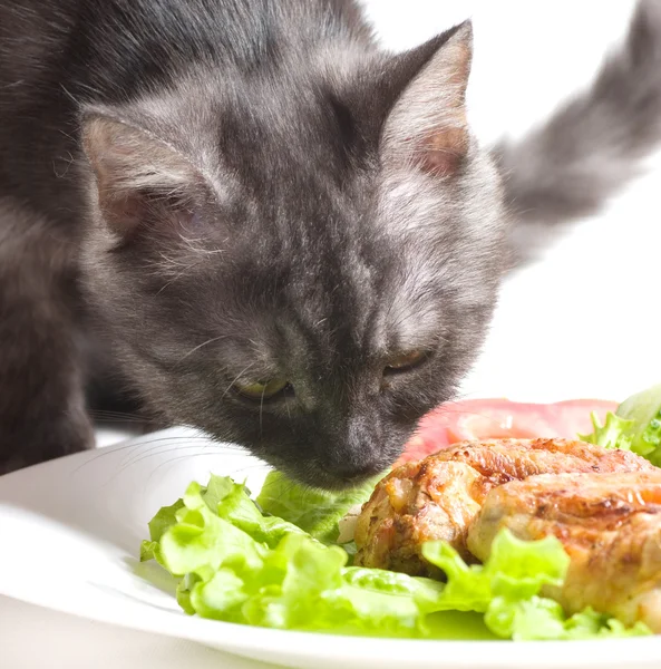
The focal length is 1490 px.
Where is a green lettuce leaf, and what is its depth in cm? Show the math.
Location: (342, 593)
Opposite edges: (146, 544), (641, 629)
Size in pixels = √((641 − 146)² + (629 − 544)²) = 502 px
Actual size ≈ 10.0 cm
Depth = focal length × actual size / size in pixels = 1490 × 10.0 / 502 = 29.7 cm
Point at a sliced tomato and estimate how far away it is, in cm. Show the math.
Location: (503, 422)
Opposite edges: (416, 433), (616, 406)
Size in pixels = √((616 − 416)² + (433 − 406)²) = 202 px
Actual size ≈ 5.8 cm
Depth = focal length × actual size / size in pixels = 1490 × 5.8 / 202 = 42.8 cm
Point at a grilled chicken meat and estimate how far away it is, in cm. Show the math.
Location: (464, 493)
Opposite edges: (355, 537), (631, 453)
Size in pixels = √((631 − 355)² + (537 − 453)²) = 288 px
Actual size ≈ 6.5 cm
Depth = focal length × actual size / size in pixels = 1490 × 6.5 / 288 = 33.6 cm
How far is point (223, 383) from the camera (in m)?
0.36
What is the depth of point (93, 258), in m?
0.38
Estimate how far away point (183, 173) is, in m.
0.34
